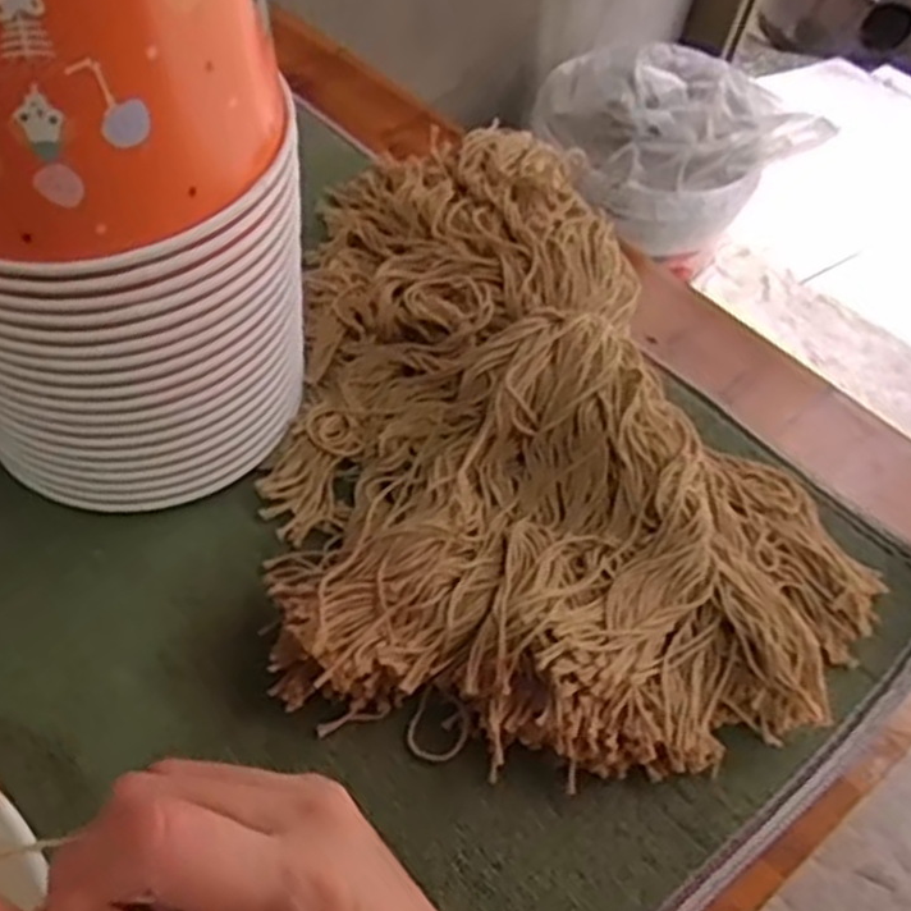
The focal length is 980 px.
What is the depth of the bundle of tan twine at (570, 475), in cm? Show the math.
Edge pixels: (488, 128), (492, 774)
Actual size ≈ 31.3 cm
Size in the image = sqrt((492 - 488)^2 + (774 - 128)^2) = 646 px
Depth = focal length * actual size / size in the image = 980 * 31.3 / 646 = 47.5 cm
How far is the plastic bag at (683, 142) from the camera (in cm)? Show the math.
Edge pixels: (556, 67), (721, 238)
Actual size ≈ 30.5 cm
Size in the image = sqrt((721 - 556)^2 + (238 - 67)^2) = 238 px
Depth = focal length * actual size / size in the image = 980 * 30.5 / 238 = 125.6 cm
